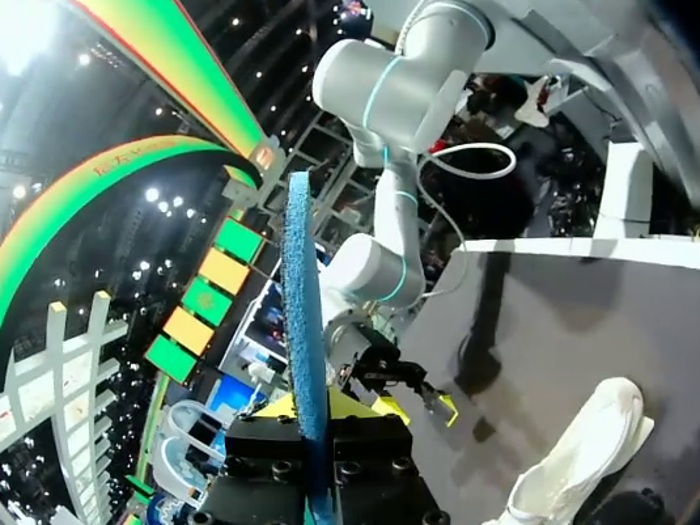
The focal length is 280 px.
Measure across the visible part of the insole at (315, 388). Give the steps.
Actual size ≈ 1.1 cm
Edge pixels: (293, 390), (327, 387)
Apparent size = √((327 − 293)² + (390 − 387)²) = 34 px
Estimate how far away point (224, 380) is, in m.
6.84
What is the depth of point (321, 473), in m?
0.08
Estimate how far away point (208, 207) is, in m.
6.94
